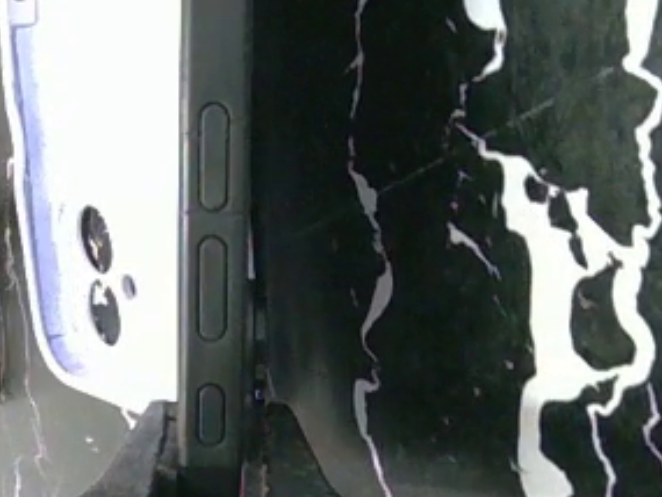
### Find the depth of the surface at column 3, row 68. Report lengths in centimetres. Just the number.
26.3

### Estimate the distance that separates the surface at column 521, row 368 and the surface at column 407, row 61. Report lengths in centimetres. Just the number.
4.9

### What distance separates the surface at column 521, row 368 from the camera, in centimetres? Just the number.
14.6

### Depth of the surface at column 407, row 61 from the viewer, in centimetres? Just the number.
15.5

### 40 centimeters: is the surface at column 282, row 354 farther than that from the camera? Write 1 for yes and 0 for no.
0

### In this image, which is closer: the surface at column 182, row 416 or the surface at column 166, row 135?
surface at column 182, row 416

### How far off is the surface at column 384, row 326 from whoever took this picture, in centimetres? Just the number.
16.6

